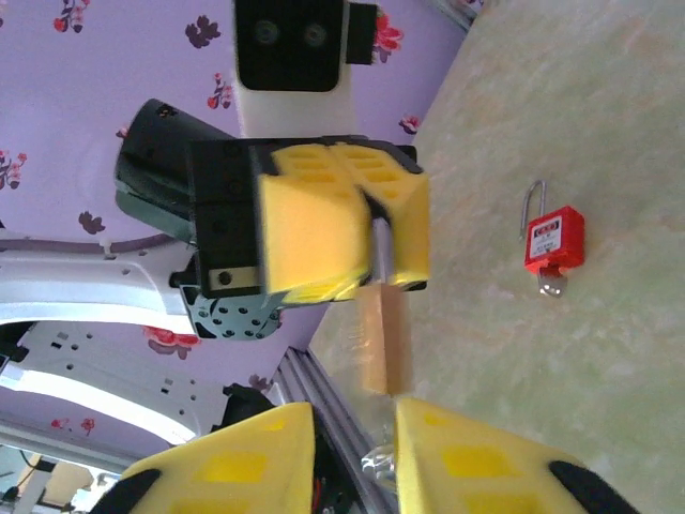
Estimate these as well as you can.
[request] How far from the camera would you say the brass padlock at x=384, y=343 is? (Unit: mm)
[reply] 91
[request] Is pixel x=295, y=54 more than 300 millimeters from where the picture was taken? Yes or no?
[reply] No.
[request] Tell me which of pixel x=379, y=260 and pixel x=557, y=393 sits nearer to the lens.
[reply] pixel x=379, y=260
[request] How far is pixel x=301, y=145 from where the picture was taken? (Unit: mm)
[reply] 150
